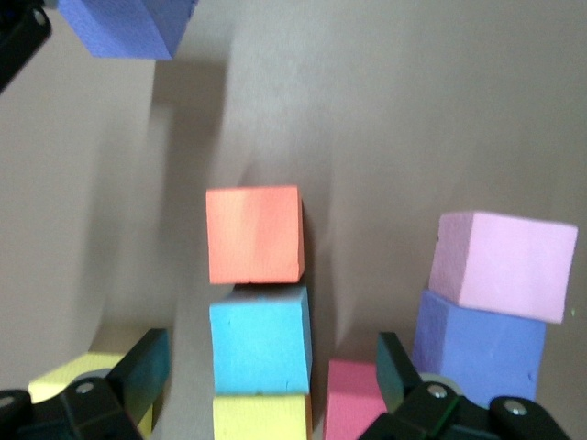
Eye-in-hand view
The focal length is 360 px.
A grasp on the orange block at (255, 237) requires a jaw opening of about 6.0 cm.
The camera sees the yellow block at (243, 417) at a depth of 22.4 cm.
